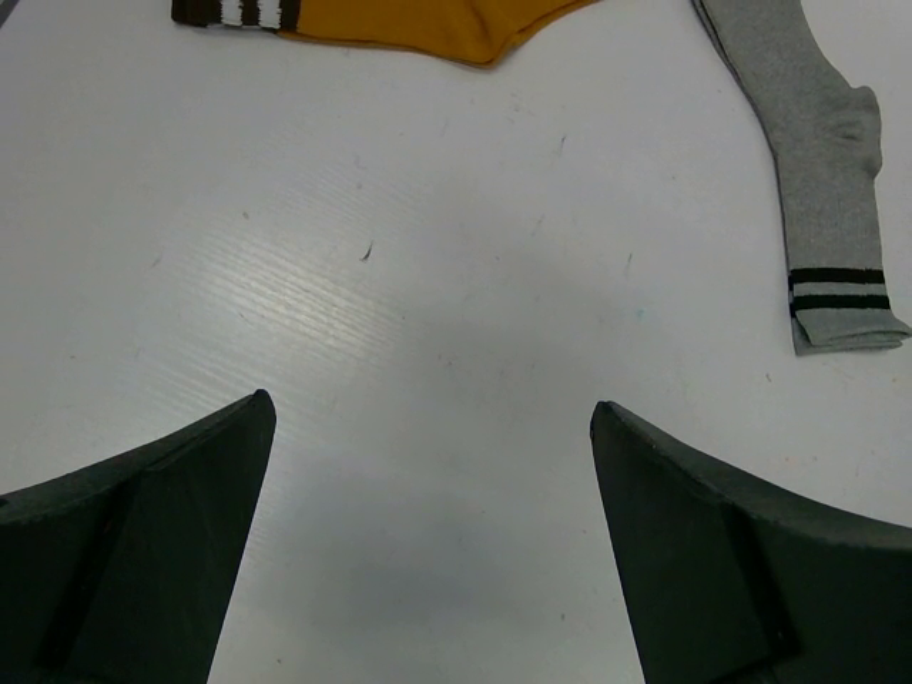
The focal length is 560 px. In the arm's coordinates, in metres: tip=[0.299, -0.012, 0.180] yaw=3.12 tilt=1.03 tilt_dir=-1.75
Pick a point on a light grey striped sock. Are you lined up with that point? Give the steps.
Light grey striped sock: at (821, 121)
Going straight down, the gripper lands at: (369, 413)
Offset right in the image: about 0.309 m
Offset up in the image: about 0.209 m
Image right, in the arm's axes = (cos(yaw), sin(yaw)) = (cos(3.12), sin(3.12)) = (-1.000, 0.022)
Image up, in the arm's axes = (-sin(yaw), cos(yaw)) = (-0.022, -1.000)
Move = offset right * image right + offset up * image up = 0.309 * (-1.000, 0.022) + 0.209 * (-0.022, -1.000) = (-0.314, -0.202) m
Goal = tip + move = (0.299, -0.012) + (-0.314, -0.202) = (-0.015, -0.214) m
Length of the move = sqrt((-0.314)^2 + (-0.202)^2) = 0.373 m
Lined up (within 0.02 m)? 0.373 >= 0.02, so no
